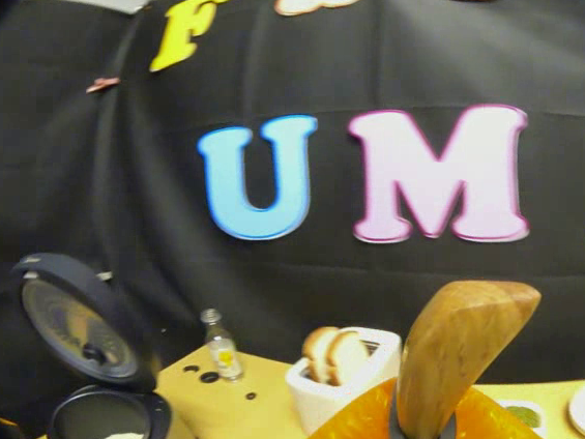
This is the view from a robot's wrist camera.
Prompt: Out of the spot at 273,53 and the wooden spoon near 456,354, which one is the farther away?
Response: the spot at 273,53

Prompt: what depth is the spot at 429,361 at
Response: approximately 3.4 inches

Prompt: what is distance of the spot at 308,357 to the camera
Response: approximately 17.7 inches

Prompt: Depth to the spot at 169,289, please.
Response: approximately 36.5 inches

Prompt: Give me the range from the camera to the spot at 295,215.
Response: approximately 30.0 inches

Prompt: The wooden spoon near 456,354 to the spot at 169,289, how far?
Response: approximately 37.9 inches

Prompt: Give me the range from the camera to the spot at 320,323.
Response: approximately 30.1 inches

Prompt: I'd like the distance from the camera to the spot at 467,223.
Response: approximately 23.2 inches

